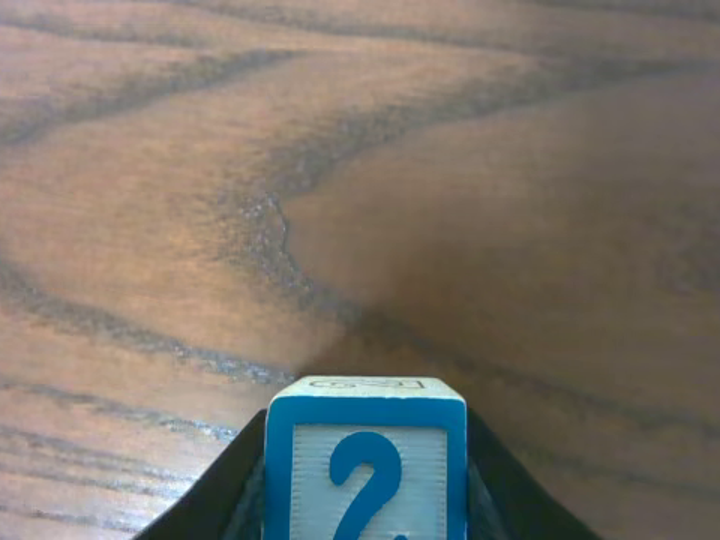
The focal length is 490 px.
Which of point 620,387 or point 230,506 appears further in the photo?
point 620,387

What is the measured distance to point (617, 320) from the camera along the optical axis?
9.9 centimetres

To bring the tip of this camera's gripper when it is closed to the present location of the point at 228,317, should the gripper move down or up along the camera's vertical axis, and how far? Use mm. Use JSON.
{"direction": "up", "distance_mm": 24}

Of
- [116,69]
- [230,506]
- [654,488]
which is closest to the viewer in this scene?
[230,506]

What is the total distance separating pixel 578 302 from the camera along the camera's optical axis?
3.94 inches

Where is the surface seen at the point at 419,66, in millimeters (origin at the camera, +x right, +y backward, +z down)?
(13, -110, -46)

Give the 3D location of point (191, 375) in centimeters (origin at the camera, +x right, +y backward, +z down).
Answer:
(-3.7, -10.6, 2.3)

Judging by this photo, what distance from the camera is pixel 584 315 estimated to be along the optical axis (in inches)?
3.92

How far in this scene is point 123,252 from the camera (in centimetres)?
11.2

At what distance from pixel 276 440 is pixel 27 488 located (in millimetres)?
76

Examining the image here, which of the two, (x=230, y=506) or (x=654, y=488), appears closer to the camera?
(x=230, y=506)

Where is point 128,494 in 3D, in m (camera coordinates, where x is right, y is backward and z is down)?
(-0.050, -0.105, 0.049)

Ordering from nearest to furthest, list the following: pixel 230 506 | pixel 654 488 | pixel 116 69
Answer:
pixel 230 506, pixel 654 488, pixel 116 69

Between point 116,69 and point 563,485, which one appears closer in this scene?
point 563,485

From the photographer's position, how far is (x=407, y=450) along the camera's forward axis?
0.229 feet

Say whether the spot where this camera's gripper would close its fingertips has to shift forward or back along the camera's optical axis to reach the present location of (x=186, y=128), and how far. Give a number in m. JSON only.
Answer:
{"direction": "forward", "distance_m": 0.019}

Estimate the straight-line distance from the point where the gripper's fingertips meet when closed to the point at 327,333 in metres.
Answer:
0.024

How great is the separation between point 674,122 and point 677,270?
32 millimetres

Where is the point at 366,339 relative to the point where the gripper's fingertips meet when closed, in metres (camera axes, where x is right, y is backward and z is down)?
(0.002, -0.009, -0.020)

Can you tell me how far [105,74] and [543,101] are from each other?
0.341ft

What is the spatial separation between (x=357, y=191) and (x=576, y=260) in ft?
0.159

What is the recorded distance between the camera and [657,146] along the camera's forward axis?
0.102m

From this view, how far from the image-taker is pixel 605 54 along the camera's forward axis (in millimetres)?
106

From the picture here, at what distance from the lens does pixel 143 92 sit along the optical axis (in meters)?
0.116

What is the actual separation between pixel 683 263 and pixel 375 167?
6.7 cm

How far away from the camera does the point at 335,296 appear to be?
105mm
